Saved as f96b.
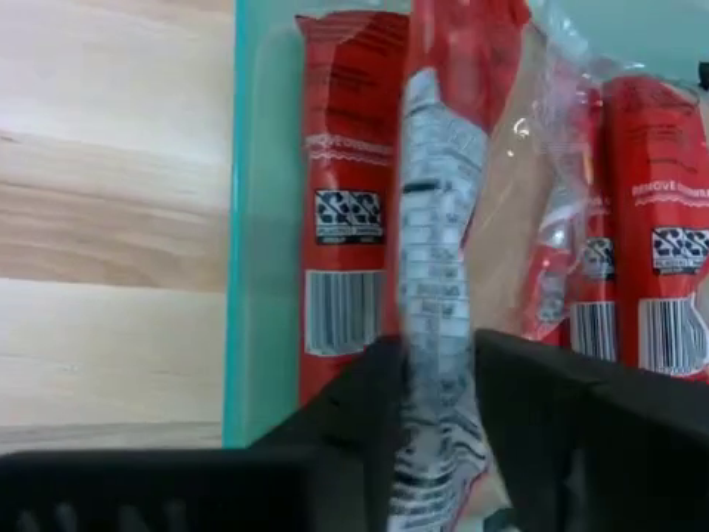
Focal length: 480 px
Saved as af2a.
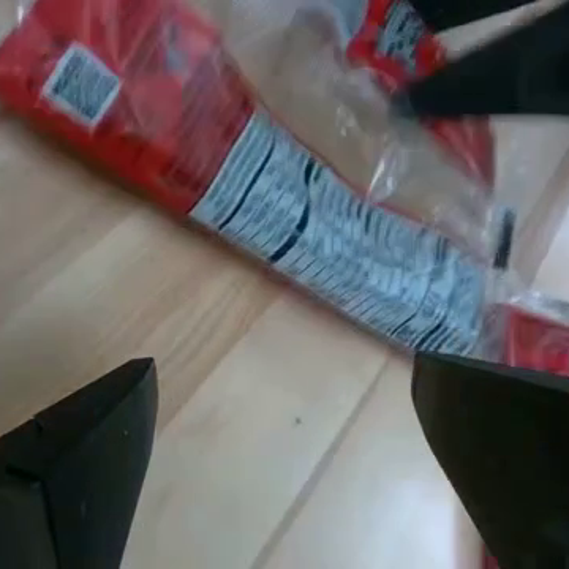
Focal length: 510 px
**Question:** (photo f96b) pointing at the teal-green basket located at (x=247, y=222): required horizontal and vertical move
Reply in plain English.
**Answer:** Roughly 61 millimeters to the left and 14 millimeters up.

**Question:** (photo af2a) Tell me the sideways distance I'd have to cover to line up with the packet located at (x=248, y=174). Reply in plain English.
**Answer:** 7 millimeters to the left or so.

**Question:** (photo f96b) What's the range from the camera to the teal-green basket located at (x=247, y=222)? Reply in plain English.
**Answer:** Looks like 169 millimeters.

